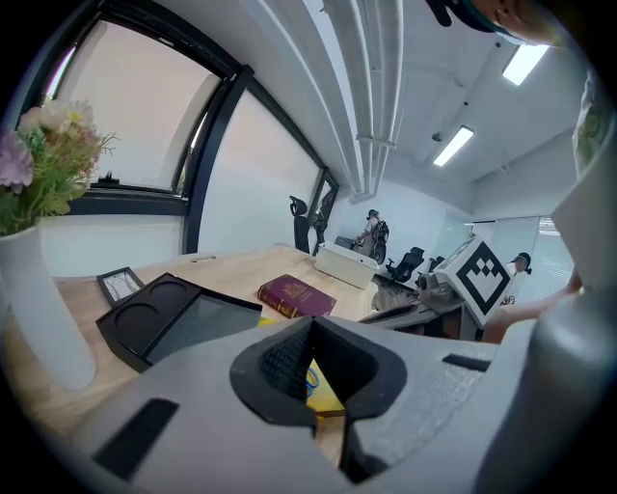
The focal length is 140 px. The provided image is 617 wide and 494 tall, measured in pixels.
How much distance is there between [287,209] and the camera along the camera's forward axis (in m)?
1.721

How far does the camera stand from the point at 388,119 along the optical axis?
900 mm

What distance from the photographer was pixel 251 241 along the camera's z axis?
4.358ft

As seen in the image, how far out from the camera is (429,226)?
3.111 metres

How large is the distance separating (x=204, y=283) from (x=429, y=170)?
4842 millimetres

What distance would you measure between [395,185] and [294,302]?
161.33 inches

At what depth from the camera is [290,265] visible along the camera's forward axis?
0.784m

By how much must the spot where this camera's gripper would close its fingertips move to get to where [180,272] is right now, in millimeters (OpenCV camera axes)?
(-444, 37, 284)

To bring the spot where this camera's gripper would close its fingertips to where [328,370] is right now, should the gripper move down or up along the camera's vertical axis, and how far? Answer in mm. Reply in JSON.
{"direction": "down", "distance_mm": 30}

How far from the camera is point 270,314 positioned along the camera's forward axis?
39.4 centimetres

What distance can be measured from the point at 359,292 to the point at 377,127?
4.890ft

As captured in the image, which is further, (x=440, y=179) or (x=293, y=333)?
(x=440, y=179)

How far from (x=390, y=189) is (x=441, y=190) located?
1409 mm

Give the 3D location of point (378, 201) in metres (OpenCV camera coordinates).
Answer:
(1.785, -1.172, 3.509)

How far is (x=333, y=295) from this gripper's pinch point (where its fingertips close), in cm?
54.0

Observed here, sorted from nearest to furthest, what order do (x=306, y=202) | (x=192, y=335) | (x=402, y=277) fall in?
1. (x=192, y=335)
2. (x=306, y=202)
3. (x=402, y=277)

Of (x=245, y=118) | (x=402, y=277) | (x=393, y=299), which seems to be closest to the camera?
(x=245, y=118)

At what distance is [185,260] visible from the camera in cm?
46.4

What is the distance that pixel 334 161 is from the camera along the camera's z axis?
6.308 feet

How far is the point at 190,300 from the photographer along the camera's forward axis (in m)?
0.235

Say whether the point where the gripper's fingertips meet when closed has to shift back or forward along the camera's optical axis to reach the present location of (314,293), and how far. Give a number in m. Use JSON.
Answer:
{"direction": "forward", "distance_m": 0.388}

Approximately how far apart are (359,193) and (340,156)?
2.073m

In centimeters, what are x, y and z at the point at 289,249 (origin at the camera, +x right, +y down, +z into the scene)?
(-15.1, 2.5, 107.5)

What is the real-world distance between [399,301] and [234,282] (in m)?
3.199

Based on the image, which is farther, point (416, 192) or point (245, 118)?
point (416, 192)

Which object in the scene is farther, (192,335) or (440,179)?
(440,179)

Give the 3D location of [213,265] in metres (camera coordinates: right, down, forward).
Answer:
(-0.384, 0.079, 0.517)
